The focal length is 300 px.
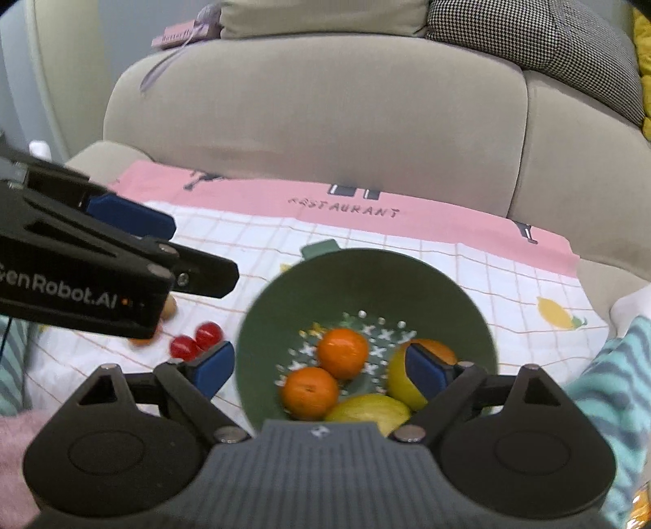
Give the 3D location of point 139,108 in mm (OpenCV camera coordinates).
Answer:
(-421, -385, 541)

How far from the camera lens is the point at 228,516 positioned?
33 millimetres

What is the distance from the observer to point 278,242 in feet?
1.273

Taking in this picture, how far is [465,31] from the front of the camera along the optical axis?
13.81 inches

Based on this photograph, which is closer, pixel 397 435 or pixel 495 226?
pixel 397 435

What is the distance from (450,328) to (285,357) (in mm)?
151

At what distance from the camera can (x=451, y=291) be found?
0.242 metres

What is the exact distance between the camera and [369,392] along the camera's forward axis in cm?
26.0

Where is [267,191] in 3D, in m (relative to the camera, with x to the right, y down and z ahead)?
(-0.087, -0.135, 0.482)

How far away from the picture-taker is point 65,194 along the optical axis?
0.105 m

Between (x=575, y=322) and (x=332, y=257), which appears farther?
(x=575, y=322)

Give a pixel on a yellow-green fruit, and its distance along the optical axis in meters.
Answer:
(368,410), 0.198 meters

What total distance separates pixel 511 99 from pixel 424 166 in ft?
0.659

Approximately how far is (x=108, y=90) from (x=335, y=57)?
1.680 m

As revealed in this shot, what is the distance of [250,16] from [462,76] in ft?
1.330

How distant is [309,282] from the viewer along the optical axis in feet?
0.870

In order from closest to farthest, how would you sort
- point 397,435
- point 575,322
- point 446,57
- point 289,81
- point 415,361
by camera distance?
point 397,435, point 415,361, point 575,322, point 446,57, point 289,81

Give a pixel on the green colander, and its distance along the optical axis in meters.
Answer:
(406, 285), 0.270 meters

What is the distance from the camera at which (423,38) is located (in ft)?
1.344
